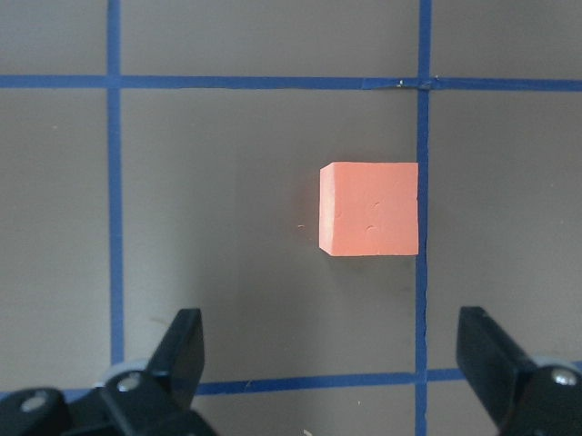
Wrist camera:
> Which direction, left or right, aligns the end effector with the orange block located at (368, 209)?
Right for the orange block located at (368, 209).
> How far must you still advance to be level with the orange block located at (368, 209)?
It's 12.6 centimetres.
